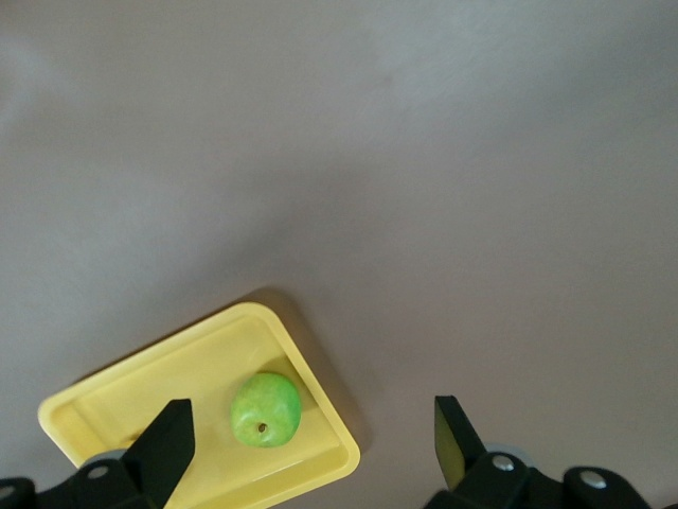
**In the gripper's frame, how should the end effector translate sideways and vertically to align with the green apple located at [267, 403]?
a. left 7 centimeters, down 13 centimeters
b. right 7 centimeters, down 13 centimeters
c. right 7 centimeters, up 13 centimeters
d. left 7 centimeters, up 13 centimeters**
a. left 7 centimeters, down 13 centimeters

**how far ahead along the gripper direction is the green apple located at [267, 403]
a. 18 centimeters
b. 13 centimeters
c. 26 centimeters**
c. 26 centimeters

